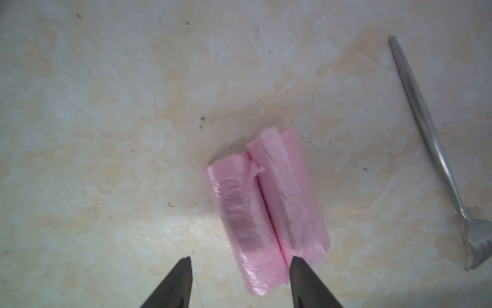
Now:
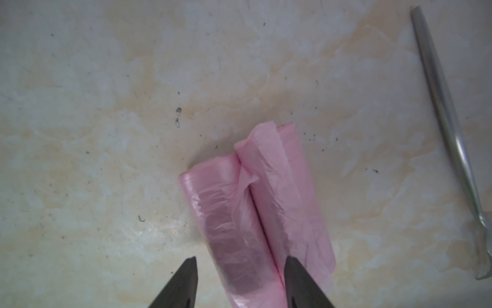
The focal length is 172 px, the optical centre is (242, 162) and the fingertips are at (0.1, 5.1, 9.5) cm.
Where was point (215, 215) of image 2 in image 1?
[231, 199]
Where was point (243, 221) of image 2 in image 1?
[252, 204]
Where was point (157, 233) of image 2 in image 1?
[182, 217]
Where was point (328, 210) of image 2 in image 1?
[324, 201]
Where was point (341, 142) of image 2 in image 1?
[334, 144]
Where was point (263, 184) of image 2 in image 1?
[268, 174]
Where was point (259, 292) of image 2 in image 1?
[264, 262]
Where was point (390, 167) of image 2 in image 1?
[378, 165]
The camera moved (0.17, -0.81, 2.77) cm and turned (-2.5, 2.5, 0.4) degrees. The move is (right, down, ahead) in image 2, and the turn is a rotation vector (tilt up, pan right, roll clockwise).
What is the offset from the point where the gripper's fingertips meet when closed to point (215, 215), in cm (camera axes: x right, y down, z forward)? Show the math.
Match in image 1: (231, 199)
Lens distortion: small
Corrected for the turn = (231, 199) rotated by (2.5, -2.5, -0.4) degrees = (224, 191)
Disparity in y = 191 - 215 = -24 px
Pixels from centre = 191 - 162 = 29 px
Depth = (focal length × move down - pixels from centre × move ahead) / disparity = (172 × (-0.81) - 29 × 2.77) / (-24) = (-139.32 - 80.33) / (-24) = -219.65 / (-24) = 9.2 cm
Right of the camera ≈ -1.4 cm
Down from the camera ≈ 2.6 cm
Offset = (right, down, depth) - fingertips = (-1.4, 2.6, 9.2) - (0.1, 5.1, 9.5) = (-1.5, -2.5, -0.3) cm
If I closed now, would that point be between the fingertips? no
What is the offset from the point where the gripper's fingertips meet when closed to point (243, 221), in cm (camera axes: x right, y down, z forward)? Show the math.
Match in image 1: (252, 204)
Lens distortion: small
Corrected for the turn = (252, 204) rotated by (2.5, -2.5, -0.4) degrees = (245, 196)
Disparity in y = 196 - 221 = -25 px
Pixels from centre = 196 - 162 = 34 px
Depth = (focal length × move down - pixels from centre × move ahead) / disparity = (172 × (-0.81) - 34 × 2.77) / (-25) = (-139.32 - 94.18) / (-25) = -233.5 / (-25) = 9.3 cm
Right of the camera ≈ 0.0 cm
Down from the camera ≈ 2.9 cm
Offset = (right, down, depth) - fingertips = (0.0, 2.9, 9.3) - (0.1, 5.1, 9.5) = (-0.1, -2.2, -0.2) cm
If I closed now, would that point be between the fingertips? no
